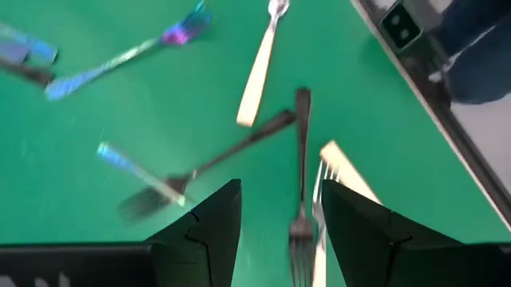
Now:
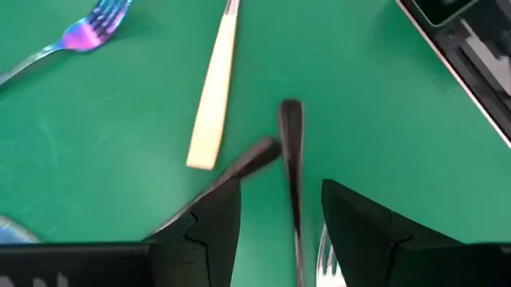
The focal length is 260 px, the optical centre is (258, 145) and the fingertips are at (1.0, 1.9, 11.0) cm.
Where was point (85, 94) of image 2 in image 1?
[172, 73]
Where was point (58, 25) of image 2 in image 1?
[159, 27]
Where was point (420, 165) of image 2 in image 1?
[386, 137]
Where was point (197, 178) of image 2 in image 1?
[241, 132]
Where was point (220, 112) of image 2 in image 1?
[260, 90]
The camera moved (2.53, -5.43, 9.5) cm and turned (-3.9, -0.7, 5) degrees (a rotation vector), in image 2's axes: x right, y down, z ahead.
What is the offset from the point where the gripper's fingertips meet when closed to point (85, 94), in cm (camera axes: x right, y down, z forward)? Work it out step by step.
In image 1: (172, 73)
Lens distortion: small
With the camera's turn undone = (172, 73) rotated by (3.9, 0.7, -5) degrees = (167, 62)
Shift in x = 167 - 85 = 82 px
Pixels from centre = 167 - 258 = -91 px
Depth = (focal length * move right - pixels from centre * move ahead) / shift = (260 * 2.53 - (-91) * 9.5) / 82 = (657.8 - (-864.5)) / 82 = 1522.3 / 82 = 18.6 cm
Right of the camera = (x - centre x) * depth / focal length = (85 - 258) * 18.6 / 260 = -12.4 cm
Down from the camera = (y - centre y) * depth / focal length = (94 - 145) * 18.6 / 260 = -3.6 cm
From the fingertips = (right, down, depth) - fingertips = (-12.4, -3.6, 18.6) - (1.0, 1.9, 11.0) = (-13.4, -5.5, 7.6) cm
If I closed now, would that point be between the fingertips? no
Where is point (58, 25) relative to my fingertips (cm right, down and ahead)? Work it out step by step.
In image 1: (159, 27)
Lens distortion: small
With the camera's turn undone = (159, 27) rotated by (3.9, 0.7, -5) degrees = (148, 15)
Shift in x = 148 - 58 = 90 px
Pixels from centre = 148 - 258 = -110 px
Depth = (focal length * move right - pixels from centre * move ahead) / shift = (260 * 2.53 - (-110) * 9.5) / 90 = (657.8 - (-1045)) / 90 = 1702.8 / 90 = 18.9 cm
Right of the camera: about -14.7 cm
Down from the camera: about -8.9 cm
From the fingertips = (right, down, depth) - fingertips = (-14.7, -8.9, 18.9) - (1.0, 1.9, 11.0) = (-15.7, -10.8, 7.9) cm
If I closed now, would that point be between the fingertips? no
